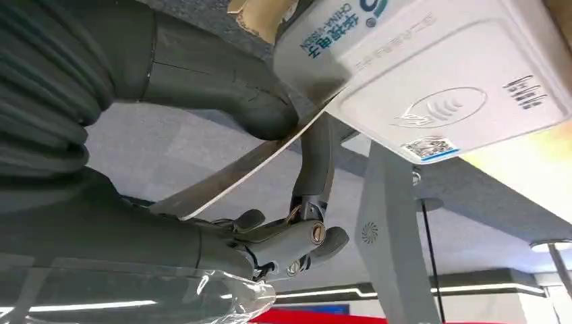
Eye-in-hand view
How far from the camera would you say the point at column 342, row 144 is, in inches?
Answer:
58.0 inches
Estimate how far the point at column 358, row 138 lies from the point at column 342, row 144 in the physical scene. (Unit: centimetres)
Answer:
9.7 centimetres
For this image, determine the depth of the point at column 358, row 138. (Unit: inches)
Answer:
55.3 inches
